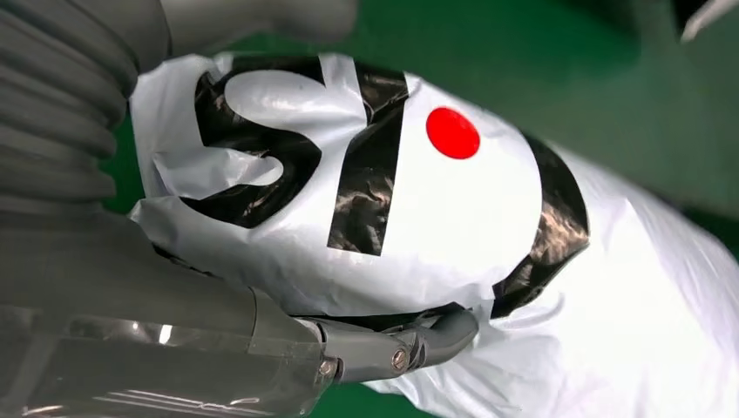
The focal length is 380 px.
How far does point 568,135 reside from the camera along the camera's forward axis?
0.726ft

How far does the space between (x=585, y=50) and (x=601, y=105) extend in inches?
1.72

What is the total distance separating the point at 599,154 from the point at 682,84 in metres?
0.135

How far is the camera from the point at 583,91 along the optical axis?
24.1cm

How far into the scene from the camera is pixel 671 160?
0.249 m

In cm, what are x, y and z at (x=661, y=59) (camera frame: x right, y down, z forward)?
(22.5, -11.8, 28.6)

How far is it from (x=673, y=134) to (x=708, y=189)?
0.044 m

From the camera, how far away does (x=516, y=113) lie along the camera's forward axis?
211 mm

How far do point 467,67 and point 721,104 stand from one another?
0.240 metres

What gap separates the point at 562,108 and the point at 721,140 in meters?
0.156

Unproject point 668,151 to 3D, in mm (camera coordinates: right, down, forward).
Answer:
(203, -42, 252)

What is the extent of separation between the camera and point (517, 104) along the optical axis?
21.4 cm

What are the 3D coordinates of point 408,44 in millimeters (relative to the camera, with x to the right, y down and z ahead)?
(21, -90, 200)

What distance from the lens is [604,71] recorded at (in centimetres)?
25.6

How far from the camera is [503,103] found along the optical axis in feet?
0.691

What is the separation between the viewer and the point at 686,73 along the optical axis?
289 mm

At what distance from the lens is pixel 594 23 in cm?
26.6

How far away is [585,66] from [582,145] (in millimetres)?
67
